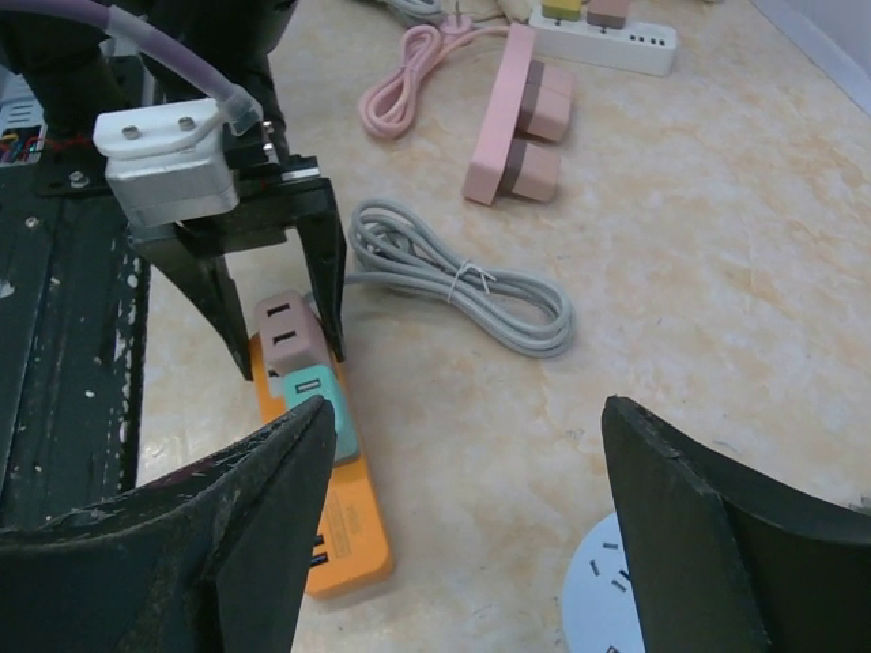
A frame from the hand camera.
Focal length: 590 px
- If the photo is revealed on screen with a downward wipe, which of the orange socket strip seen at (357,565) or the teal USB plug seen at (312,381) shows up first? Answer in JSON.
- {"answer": "the teal USB plug"}
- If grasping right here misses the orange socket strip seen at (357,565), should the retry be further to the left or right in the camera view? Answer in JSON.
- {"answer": "left"}
